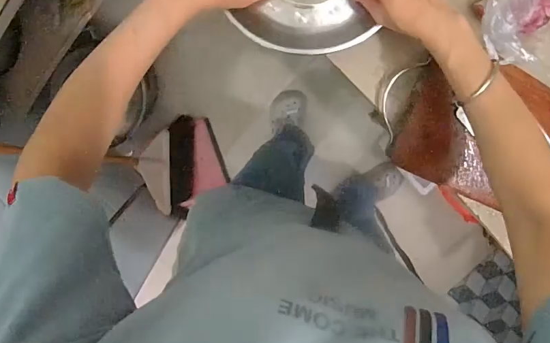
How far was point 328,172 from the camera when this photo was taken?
4.401ft

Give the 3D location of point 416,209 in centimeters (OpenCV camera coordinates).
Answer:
(48.9, 13.6, 139.2)

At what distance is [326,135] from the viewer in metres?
1.318

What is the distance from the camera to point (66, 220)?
0.264 meters

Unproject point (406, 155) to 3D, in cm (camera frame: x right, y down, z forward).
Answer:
(16.6, -2.1, 51.1)

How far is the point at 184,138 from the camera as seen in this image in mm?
1332

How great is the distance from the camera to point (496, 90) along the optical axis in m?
0.339

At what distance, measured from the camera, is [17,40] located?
0.913m

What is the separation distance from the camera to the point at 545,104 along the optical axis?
0.462 m

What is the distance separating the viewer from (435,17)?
373mm

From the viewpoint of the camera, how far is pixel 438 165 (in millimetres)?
507

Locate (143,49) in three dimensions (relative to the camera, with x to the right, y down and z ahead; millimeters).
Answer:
(-129, -115, 378)
